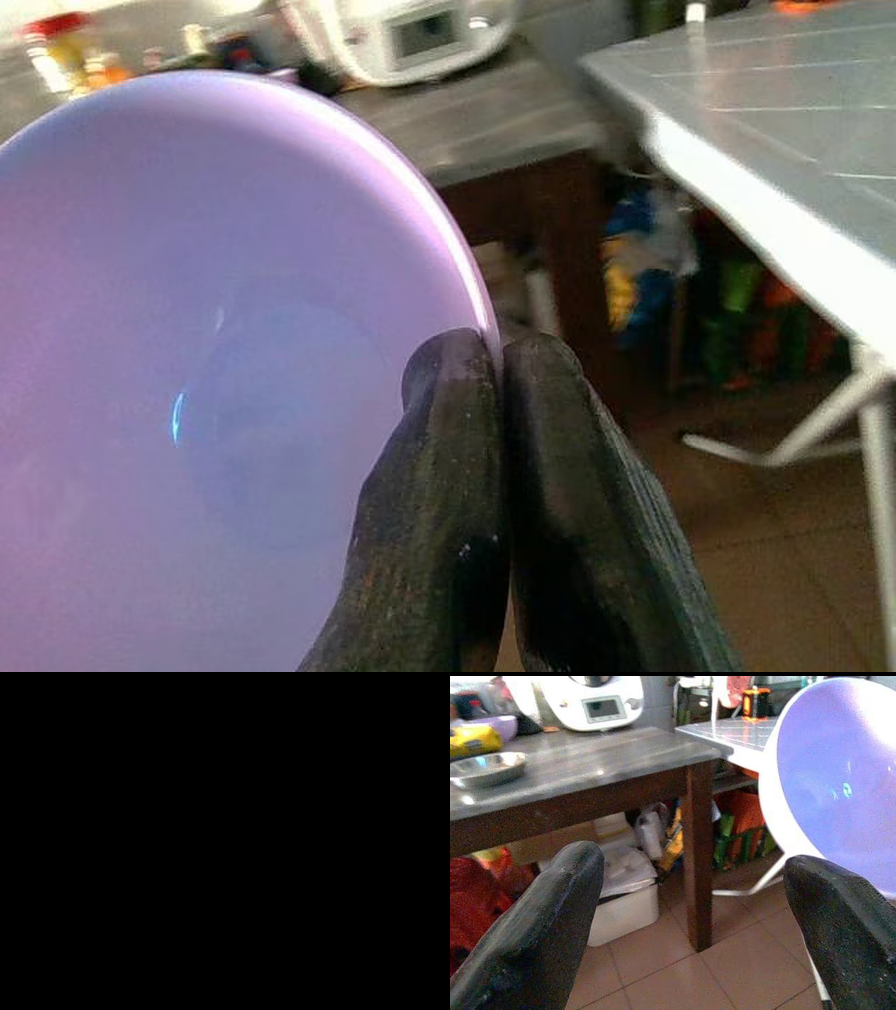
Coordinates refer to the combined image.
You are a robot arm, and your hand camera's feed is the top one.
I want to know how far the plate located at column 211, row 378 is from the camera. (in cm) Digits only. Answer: 15.2
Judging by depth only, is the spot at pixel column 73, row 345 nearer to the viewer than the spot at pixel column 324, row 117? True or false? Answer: false
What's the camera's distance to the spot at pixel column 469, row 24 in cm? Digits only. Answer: 81.6
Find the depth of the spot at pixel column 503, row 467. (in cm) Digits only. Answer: 6.7
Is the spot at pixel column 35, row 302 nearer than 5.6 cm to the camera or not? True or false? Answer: false
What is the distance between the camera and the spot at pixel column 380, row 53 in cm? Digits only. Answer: 84.4
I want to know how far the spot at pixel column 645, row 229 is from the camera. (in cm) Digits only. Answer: 93.1
